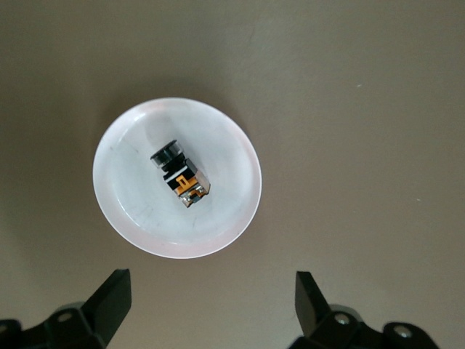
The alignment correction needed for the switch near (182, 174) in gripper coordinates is 4.1 centimetres to the left and 4.6 centimetres up.
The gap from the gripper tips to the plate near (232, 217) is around 17.0 centimetres.
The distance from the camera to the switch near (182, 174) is 28.8 centimetres.
